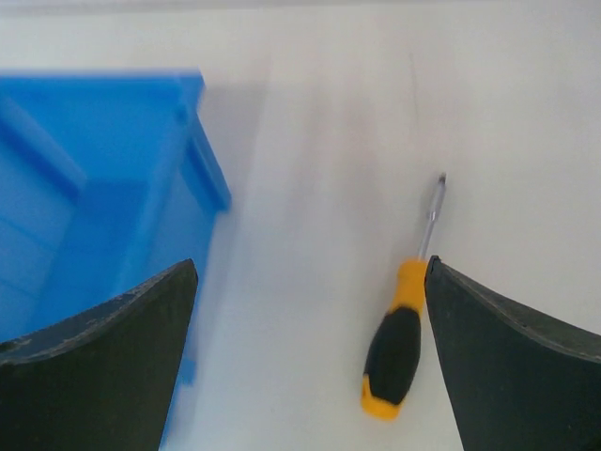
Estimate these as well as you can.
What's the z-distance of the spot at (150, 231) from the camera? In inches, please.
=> I'd estimate 8.4 inches.
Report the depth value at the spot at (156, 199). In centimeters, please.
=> 22.2 centimeters or so.
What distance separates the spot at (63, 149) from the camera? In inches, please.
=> Close to 13.2 inches.
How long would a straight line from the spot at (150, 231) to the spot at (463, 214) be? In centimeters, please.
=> Just about 23.5 centimeters.
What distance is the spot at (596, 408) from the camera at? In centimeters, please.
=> Roughly 5.9 centimeters.
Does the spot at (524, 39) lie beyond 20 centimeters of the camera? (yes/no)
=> Yes.
